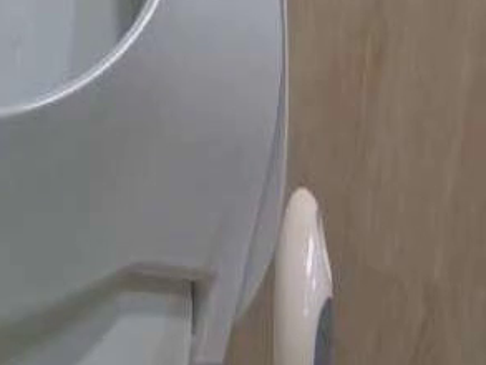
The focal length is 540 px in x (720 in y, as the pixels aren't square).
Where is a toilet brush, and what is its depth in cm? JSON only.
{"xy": [302, 322], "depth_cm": 19.8}
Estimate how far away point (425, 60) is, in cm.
60.8
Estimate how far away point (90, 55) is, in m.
0.293
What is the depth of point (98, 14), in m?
0.298
